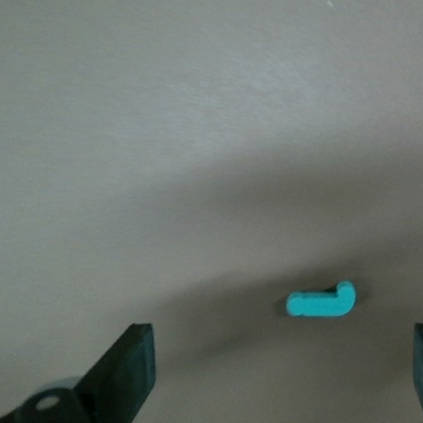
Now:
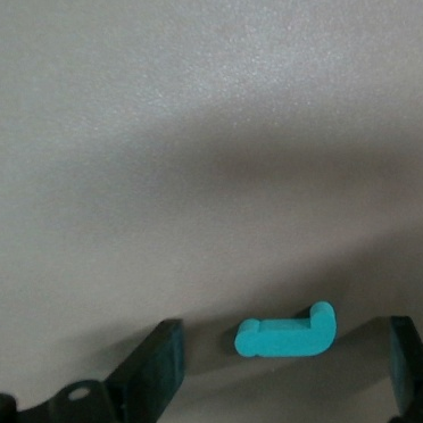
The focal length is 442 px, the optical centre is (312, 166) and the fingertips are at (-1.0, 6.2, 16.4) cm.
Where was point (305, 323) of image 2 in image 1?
[333, 294]
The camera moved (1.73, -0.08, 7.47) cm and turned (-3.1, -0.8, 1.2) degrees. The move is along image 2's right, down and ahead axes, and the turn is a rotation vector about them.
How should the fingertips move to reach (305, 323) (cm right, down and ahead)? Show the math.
Same point in image 1: (333, 294)
Lens distortion: small
With the camera's turn undone = (333, 294) rotated by (3.1, 0.8, -1.2) degrees = (341, 268)
Shift in y = 268 - 323 = -55 px
Pixels from centre = 268 - 166 = 102 px
Depth = (focal length * move down - pixels from centre * move ahead) / shift = (442 * (-0.08) - 102 * 7.47) / (-55) = (-35.36 - 761.94) / (-55) = -797.3 / (-55) = 14.5 cm
Right of the camera = (x - centre x) * depth / focal length = (305 - 312) * 14.5 / 442 = -0.2 cm
Down from the camera = (y - centre y) * depth / focal length = (323 - 166) * 14.5 / 442 = 5.2 cm
Offset = (right, down, depth) - fingertips = (-0.2, 5.2, 14.5) - (-1.0, 6.2, 16.4) = (0.8, -1.0, -1.9) cm
If I closed now, would that point be between the fingertips? maybe
